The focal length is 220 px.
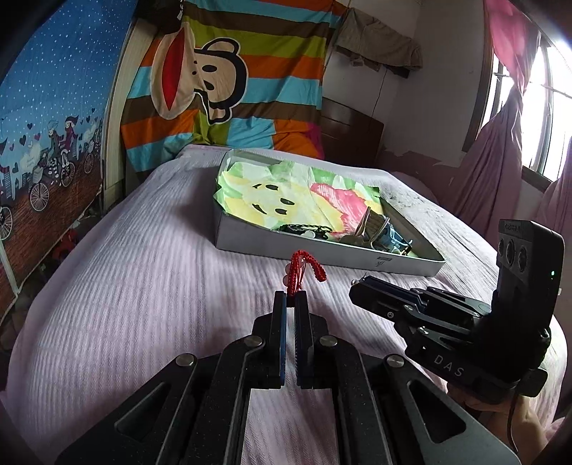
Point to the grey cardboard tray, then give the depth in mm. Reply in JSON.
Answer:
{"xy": [322, 252], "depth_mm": 211}

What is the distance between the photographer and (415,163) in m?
1.36

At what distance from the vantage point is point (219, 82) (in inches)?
42.59

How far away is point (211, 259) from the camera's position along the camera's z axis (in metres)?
0.17

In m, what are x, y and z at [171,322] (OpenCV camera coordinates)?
(-0.066, 0.046, 0.106)

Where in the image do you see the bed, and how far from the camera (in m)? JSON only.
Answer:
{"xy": [143, 286], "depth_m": 0.114}

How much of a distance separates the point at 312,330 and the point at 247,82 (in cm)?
155.0

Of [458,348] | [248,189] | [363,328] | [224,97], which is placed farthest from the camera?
[224,97]

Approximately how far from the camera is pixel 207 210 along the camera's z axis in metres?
0.22

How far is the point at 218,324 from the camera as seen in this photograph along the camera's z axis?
12.2cm

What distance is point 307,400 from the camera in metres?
0.10

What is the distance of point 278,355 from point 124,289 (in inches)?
4.10

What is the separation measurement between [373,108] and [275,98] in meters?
0.91

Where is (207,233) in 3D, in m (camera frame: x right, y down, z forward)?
(-0.073, -0.008, 0.193)

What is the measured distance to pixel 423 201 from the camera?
0.55m

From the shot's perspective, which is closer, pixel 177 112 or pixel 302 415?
pixel 302 415

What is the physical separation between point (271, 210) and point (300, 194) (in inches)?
4.25

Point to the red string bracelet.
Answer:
(300, 269)

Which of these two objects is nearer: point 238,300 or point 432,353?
point 432,353

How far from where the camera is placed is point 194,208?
21.0 cm
